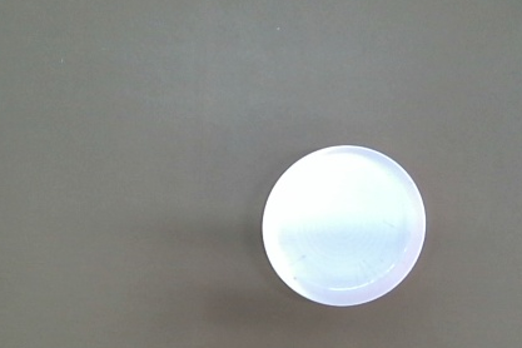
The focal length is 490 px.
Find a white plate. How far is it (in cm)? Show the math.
Pixel: (343, 225)
Edges: (287, 282), (402, 167)
Size in the image = √((402 − 287)² + (282 − 167)²) = 163 px
True size ≈ 18.4 cm
Distance from the camera = focal length × true size ÷ size in the image = 490 × 18.4 ÷ 163 = 55.3 cm
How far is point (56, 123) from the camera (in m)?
0.545
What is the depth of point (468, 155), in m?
0.553
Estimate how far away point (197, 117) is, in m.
0.544
